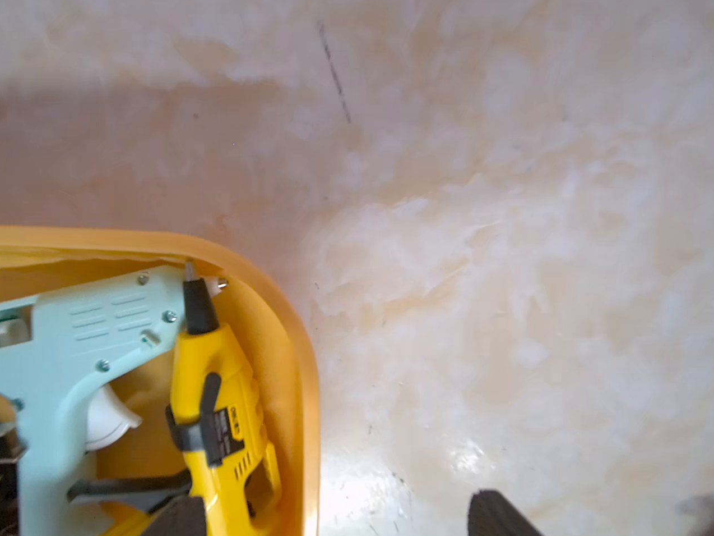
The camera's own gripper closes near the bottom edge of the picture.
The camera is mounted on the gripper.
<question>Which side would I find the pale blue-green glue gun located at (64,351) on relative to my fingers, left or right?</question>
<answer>left</answer>
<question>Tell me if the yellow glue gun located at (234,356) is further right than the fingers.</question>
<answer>no</answer>
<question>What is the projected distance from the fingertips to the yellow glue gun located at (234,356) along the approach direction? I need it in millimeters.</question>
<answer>72</answer>
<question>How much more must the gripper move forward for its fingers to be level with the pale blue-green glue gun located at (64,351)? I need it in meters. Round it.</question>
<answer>0.07</answer>
